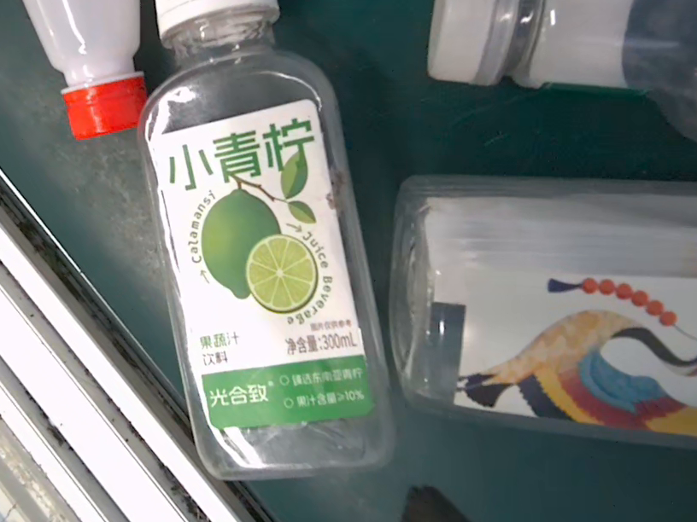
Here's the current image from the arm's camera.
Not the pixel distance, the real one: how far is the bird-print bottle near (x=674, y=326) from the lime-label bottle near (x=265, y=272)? 9.9 cm.
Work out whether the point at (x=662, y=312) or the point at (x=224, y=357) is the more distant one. The point at (x=224, y=357).
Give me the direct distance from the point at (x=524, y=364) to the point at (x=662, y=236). 4.2 cm.
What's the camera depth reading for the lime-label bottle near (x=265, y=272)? 18.6 cm.
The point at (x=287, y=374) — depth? 19.1 cm.
